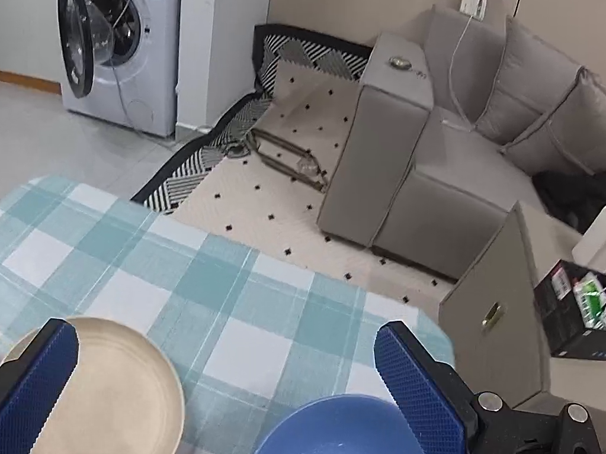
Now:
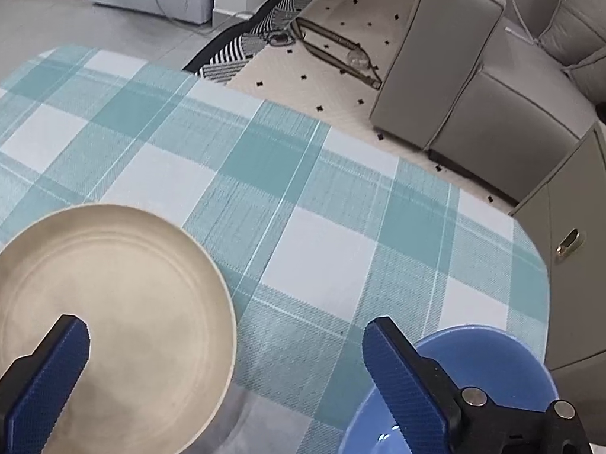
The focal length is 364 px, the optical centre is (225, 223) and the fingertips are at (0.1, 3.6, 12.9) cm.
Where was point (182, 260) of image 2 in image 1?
[144, 356]
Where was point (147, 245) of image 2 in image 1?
[119, 346]
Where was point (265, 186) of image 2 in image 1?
[207, 302]
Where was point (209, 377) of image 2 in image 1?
[167, 436]
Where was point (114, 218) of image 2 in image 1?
[96, 327]
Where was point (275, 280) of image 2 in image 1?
[212, 370]
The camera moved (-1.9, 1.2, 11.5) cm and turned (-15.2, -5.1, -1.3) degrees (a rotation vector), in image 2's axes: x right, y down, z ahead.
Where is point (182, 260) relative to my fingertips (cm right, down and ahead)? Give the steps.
In image 1: (144, 356)
Lens distortion: small
With the camera's turn undone = (144, 356) rotated by (15.2, 5.1, 1.3) degrees = (179, 251)
Shift in y = 251 − 260 = -9 px, too small to triangulate
Depth by eye ≈ 26.0 cm
Right of the camera = (x − centre x) × depth / focal length = (182 − 225) × 26.0 / 364 = -3.1 cm
Down from the camera = (y − centre y) × depth / focal length = (260 − 223) × 26.0 / 364 = 2.6 cm
Offset = (right, down, depth) − fingertips = (-3.1, 2.6, 26.0) − (0.1, 3.6, 12.9) = (-3.2, -1.0, 13.1) cm
Between the fingers? no
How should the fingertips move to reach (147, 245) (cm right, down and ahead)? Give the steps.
In image 1: (119, 346)
Lens distortion: too large to triangulate
Depth by eye ≈ 27.1 cm
Right of the camera = (x − centre x) × depth / focal length = (147 − 225) × 27.1 / 364 = -5.8 cm
Down from the camera = (y − centre y) × depth / focal length = (245 − 223) × 27.1 / 364 = 1.6 cm
Offset = (right, down, depth) − fingertips = (-5.8, 1.6, 27.1) − (0.1, 3.6, 12.9) = (-5.9, -2.0, 14.2) cm
Between the fingers? no
